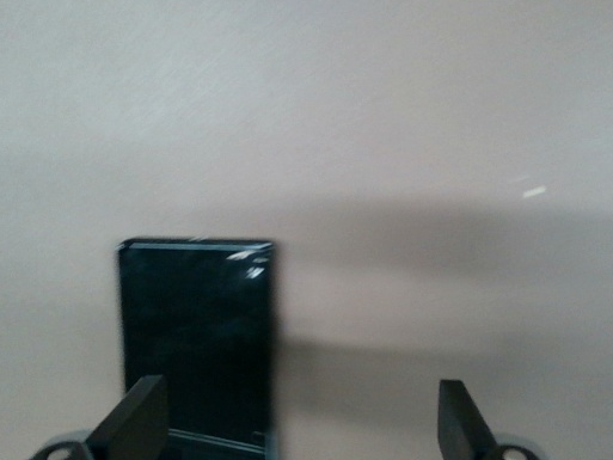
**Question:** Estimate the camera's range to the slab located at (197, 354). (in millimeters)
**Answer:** 233 millimeters

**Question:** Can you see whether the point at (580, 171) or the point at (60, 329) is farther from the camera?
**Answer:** The point at (60, 329)

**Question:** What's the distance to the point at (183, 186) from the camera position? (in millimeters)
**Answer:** 222 millimeters

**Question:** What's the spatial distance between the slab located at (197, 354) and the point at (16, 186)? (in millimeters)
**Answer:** 118 millimeters

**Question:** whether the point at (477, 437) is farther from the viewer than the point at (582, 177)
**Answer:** Nope

